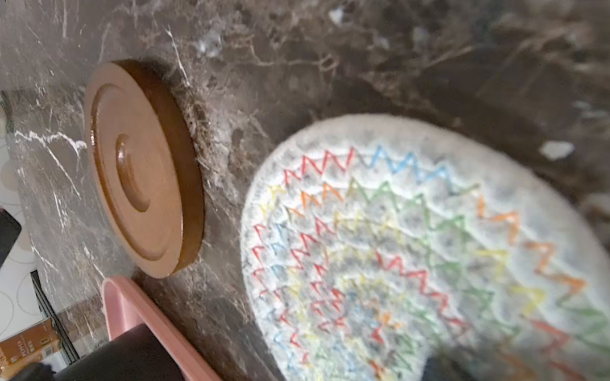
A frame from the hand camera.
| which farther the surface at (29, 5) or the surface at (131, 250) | the surface at (29, 5) |
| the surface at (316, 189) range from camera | 0.108 m |
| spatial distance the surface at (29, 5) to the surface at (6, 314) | 0.584 m |
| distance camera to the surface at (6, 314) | 0.611 m |
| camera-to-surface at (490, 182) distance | 0.081 m |
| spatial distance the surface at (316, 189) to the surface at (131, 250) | 0.153 m |
